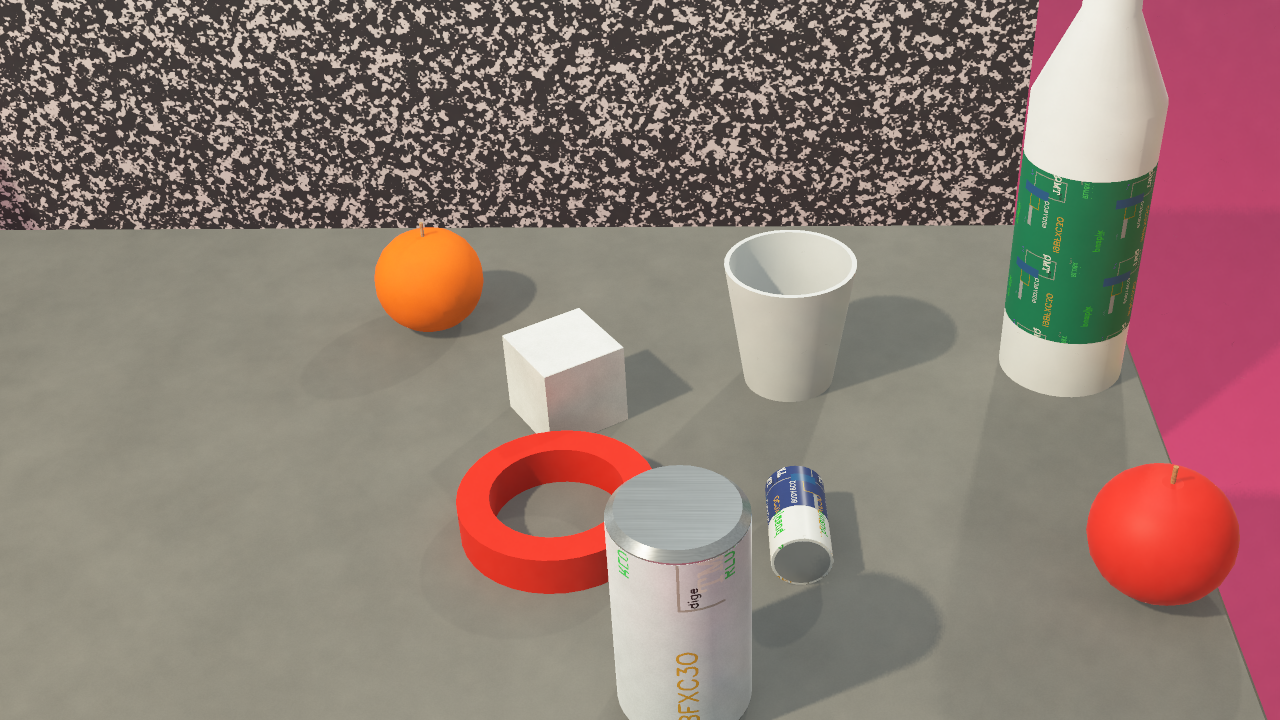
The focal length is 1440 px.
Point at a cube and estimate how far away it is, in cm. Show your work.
Location: (566, 375)
Edge pixels: (507, 379), (624, 365)
Size in pixels = sqrt((624 - 507)^2 + (379 - 365)^2) = 118 px
Real size: about 7.5 cm
Distance from the camera = focal length * real size / size in pixels = 1440 * 7.5 / 118 = 91.5 cm
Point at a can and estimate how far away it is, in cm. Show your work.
Location: (681, 594)
Edge pixels: (610, 592), (751, 592)
Size in pixels = 751 - 610 = 141 px
Real size: about 6.3 cm
Distance from the camera = focal length * real size / size in pixels = 1440 * 6.3 / 141 = 64.3 cm
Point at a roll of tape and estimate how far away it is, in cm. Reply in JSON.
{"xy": [528, 471], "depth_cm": 83.7}
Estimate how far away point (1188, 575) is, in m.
0.706
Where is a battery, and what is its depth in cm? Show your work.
Location: (798, 525)
Edge pixels: (794, 466), (803, 583)
Size in pixels = sqrt((803 - 794)^2 + (583 - 466)^2) = 117 px
Real size: about 6.7 cm
Distance from the camera = focal length * real size / size in pixels = 1440 * 6.7 / 117 = 82.5 cm
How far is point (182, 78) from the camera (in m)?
1.397
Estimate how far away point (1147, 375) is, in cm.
203.7
